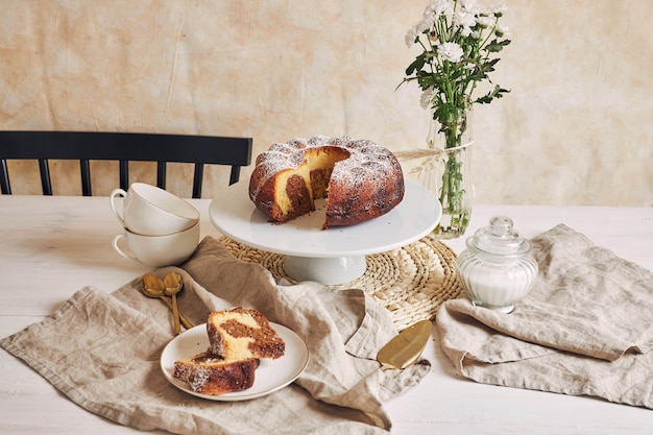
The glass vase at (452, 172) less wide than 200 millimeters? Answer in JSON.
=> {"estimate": true}
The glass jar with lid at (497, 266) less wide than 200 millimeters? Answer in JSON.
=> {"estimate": true}
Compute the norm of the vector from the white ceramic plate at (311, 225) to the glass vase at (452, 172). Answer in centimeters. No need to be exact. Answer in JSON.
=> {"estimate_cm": 24}
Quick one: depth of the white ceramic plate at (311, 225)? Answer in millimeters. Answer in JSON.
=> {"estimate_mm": 1533}
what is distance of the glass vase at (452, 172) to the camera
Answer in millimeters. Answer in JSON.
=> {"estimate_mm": 1625}
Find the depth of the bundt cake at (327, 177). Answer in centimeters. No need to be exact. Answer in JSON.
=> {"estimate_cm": 164}
